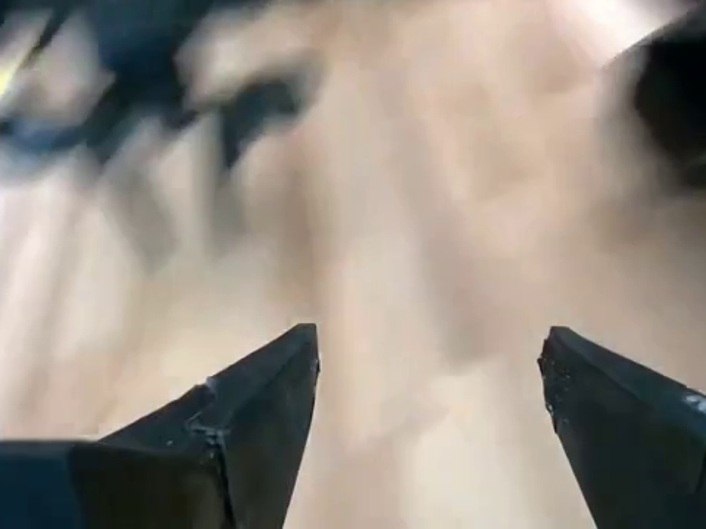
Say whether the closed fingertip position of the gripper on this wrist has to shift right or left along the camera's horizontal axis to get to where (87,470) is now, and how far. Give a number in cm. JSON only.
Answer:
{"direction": "left", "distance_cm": 4.0}

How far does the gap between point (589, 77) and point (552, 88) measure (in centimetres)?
4.5

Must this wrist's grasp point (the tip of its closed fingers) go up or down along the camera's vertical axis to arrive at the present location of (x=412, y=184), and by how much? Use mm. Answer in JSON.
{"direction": "up", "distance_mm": 84}

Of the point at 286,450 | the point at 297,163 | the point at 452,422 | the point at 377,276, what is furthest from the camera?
the point at 297,163

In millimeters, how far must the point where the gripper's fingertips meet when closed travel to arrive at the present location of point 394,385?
186

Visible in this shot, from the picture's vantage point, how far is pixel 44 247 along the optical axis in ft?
1.229

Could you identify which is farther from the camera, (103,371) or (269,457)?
(103,371)

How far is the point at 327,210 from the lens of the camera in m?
0.373

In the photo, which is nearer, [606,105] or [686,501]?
[686,501]

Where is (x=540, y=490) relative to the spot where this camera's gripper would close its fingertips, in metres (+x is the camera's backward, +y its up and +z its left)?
(-0.137, -0.101, -0.081)

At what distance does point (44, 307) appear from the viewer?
34.2 centimetres

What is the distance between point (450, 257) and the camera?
0.337 m

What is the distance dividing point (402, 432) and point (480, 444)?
0.044m

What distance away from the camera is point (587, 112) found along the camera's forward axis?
0.420 m

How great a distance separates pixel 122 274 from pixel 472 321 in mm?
249

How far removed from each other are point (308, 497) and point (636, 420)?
222 millimetres

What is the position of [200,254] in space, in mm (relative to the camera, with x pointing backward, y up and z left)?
(-357, 7, 110)

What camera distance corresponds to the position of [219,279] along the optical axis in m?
0.343

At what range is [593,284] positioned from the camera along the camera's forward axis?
1.034ft

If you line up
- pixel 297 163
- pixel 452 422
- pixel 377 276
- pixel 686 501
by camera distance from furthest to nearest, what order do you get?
1. pixel 297 163
2. pixel 377 276
3. pixel 452 422
4. pixel 686 501

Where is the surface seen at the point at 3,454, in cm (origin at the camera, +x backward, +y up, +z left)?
(-3.7, -1.4, 2.6)

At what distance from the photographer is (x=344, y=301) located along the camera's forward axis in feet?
1.060

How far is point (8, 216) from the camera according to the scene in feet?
1.301

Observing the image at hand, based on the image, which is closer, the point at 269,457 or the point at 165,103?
the point at 269,457

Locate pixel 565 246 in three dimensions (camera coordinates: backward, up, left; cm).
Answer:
(-33.5, 1.3, -15.4)

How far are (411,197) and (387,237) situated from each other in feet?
0.145

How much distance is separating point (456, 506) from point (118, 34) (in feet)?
0.948
